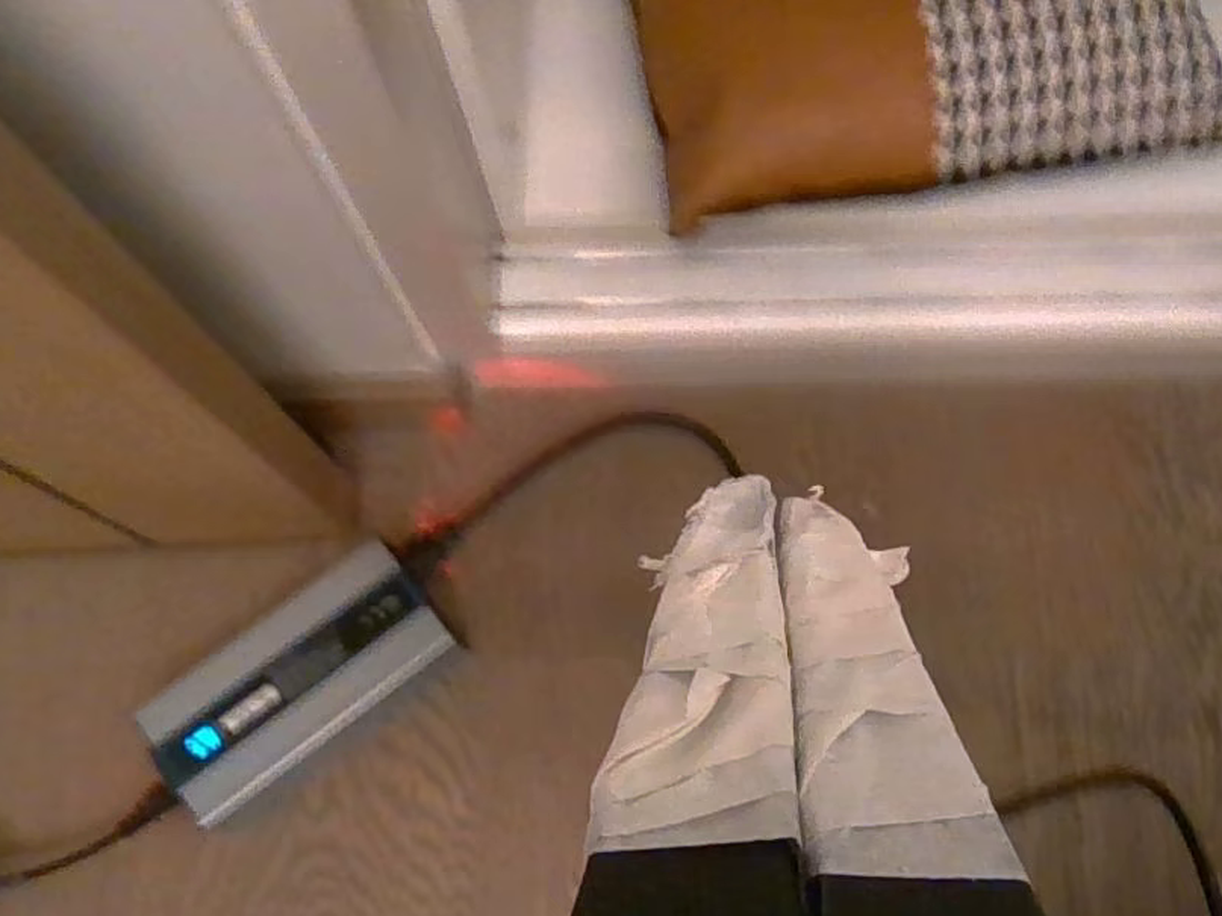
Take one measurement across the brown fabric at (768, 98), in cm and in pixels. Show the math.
True size ≈ 18.7 cm
Edges: (656, 117), (928, 72)
Size in pixels = sqrt((928 - 656)^2 + (117 - 72)^2) = 276 px
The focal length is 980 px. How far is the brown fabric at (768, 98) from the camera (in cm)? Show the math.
Depth = focal length * true size / size in pixels = 980 * 18.7 / 276 = 66.4 cm
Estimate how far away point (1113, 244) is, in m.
0.75
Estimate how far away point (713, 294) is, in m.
0.75
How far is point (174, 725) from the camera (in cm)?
68.4
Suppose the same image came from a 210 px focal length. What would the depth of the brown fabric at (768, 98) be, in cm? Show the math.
Depth = focal length * true size / size in pixels = 210 * 18.7 / 276 = 14.2 cm
